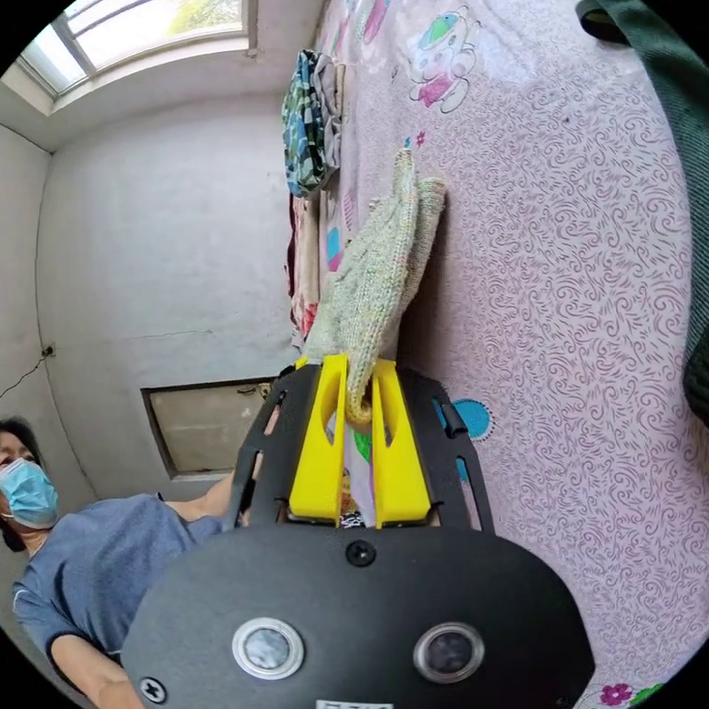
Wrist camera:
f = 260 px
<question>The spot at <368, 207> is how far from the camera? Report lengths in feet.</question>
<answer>I'd say 1.3ft.</answer>
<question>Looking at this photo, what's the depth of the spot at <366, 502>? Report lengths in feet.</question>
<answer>1.7ft.</answer>
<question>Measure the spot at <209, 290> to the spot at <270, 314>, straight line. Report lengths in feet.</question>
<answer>About 2.0ft apart.</answer>
